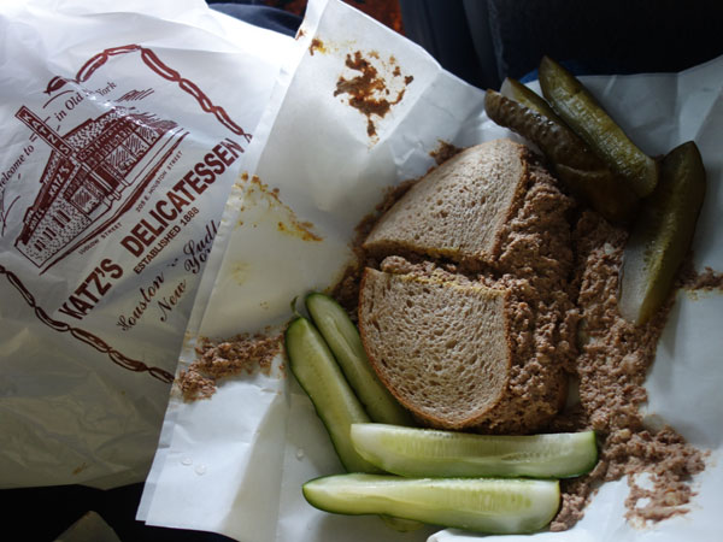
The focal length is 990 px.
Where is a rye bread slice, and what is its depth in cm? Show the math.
Position in the image: (457, 206)
Opposite edges: (376, 255), (532, 160)
Apparent size = √((532 − 376)² + (255 − 160)²) = 183 px
Physical size ≈ 9.3 cm
Depth = focal length × physical size / apparent size = 990 × 9.3 / 183 = 50.3 cm
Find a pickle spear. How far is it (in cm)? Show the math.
Position in the image: (662, 235)
Opposite edges: (633, 322), (693, 143)
Apparent size = √((693 − 633)² + (322 − 143)²) = 189 px
Physical size ≈ 8.8 cm
Depth = focal length × physical size / apparent size = 990 × 8.8 / 189 = 46.1 cm
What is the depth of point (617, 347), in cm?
47.2
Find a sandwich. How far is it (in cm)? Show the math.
Position in the image: (474, 294)
Opposite edges: (466, 429), (481, 145)
Apparent size = √((481 − 466)² + (429 − 145)²) = 284 px
Physical size ≈ 14.3 cm
Depth = focal length × physical size / apparent size = 990 × 14.3 / 284 = 49.8 cm
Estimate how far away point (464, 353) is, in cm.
48.7
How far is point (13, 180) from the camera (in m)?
0.499
